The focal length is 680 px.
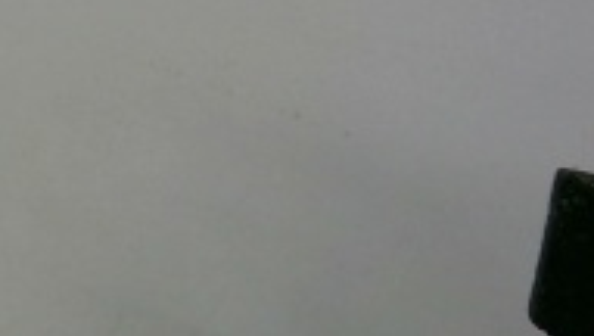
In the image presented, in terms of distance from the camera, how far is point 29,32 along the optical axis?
0.22 m

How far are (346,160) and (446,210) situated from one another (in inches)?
1.12

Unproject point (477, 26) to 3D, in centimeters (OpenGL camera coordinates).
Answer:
(5.6, 4.6, -23.2)

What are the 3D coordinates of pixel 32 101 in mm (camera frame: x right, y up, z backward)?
(-82, 21, -200)

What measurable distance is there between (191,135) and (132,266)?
0.05 metres

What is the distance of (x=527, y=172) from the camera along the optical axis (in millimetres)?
193

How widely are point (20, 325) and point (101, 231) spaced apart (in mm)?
31

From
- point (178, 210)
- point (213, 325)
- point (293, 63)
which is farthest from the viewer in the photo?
point (293, 63)

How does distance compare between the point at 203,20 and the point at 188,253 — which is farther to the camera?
the point at 203,20

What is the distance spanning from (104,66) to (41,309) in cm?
8.8

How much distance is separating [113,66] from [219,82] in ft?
0.12

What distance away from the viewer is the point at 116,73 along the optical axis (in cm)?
21.0

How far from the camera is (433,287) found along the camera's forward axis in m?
0.17

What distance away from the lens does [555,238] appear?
0.325 feet

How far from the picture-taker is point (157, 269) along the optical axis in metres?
0.17

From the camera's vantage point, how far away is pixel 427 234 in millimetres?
178

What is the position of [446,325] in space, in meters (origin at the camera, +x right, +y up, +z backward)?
(0.032, -0.035, -0.162)

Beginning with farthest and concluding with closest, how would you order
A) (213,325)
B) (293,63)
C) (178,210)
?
(293,63) > (178,210) > (213,325)

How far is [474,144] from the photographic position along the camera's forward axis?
0.20 metres

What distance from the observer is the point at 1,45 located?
0.710ft

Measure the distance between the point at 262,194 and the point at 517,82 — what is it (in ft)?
0.28

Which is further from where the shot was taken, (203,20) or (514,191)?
(203,20)
